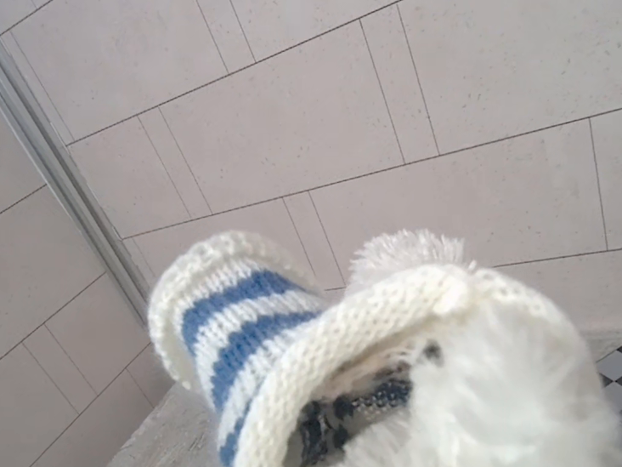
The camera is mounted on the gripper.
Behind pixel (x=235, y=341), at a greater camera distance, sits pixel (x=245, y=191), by 608 millimetres.
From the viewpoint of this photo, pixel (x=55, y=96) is 788 millimetres away.
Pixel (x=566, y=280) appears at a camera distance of 578 millimetres.
